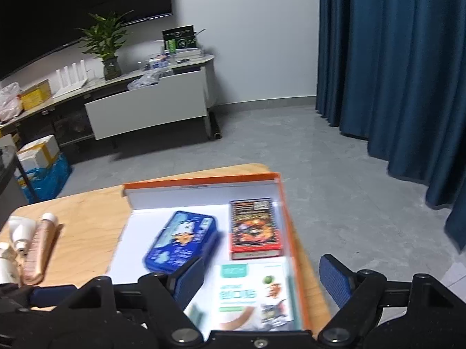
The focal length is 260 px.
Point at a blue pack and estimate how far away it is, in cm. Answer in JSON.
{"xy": [188, 236], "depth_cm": 28.1}
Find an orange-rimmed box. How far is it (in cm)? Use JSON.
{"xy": [154, 201], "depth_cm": 36.4}
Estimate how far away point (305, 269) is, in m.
0.267
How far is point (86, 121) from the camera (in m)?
1.179
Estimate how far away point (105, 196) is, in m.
0.407
